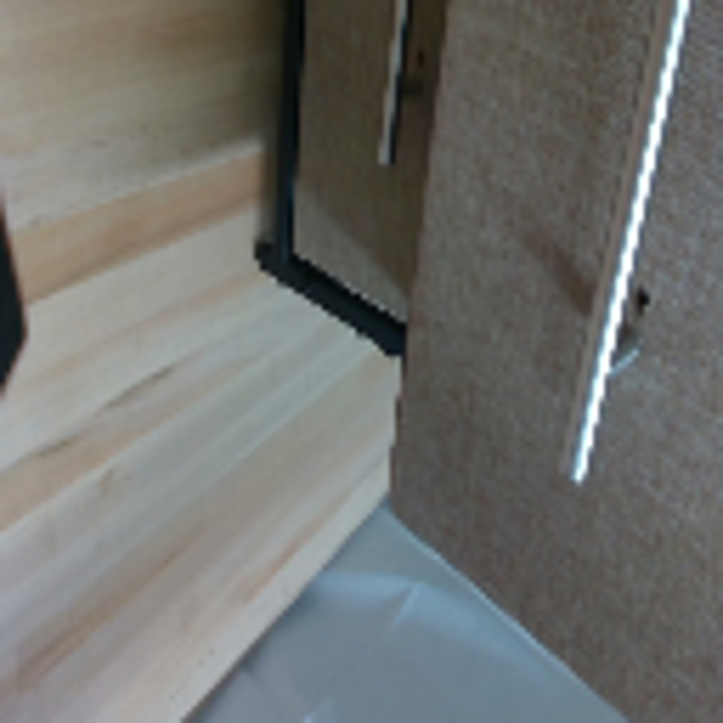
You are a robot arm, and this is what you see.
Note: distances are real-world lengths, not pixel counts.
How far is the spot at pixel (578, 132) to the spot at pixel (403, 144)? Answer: They're about 20.6 centimeters apart.
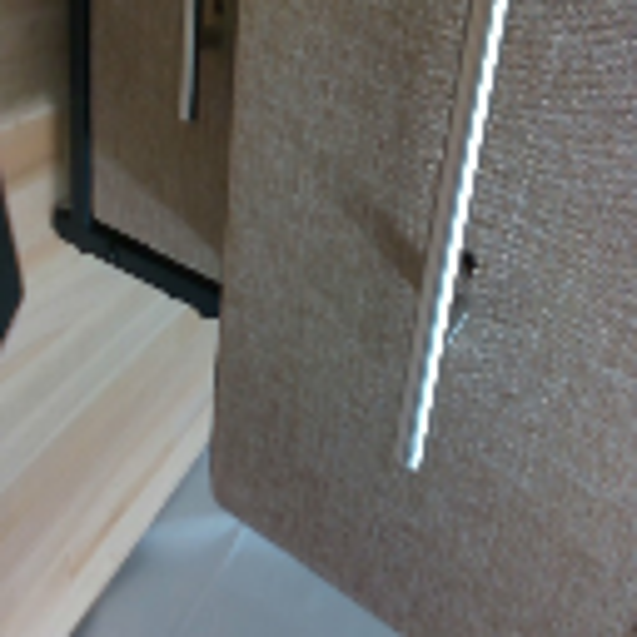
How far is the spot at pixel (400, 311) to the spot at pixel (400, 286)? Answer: They're about 0.8 centimeters apart.
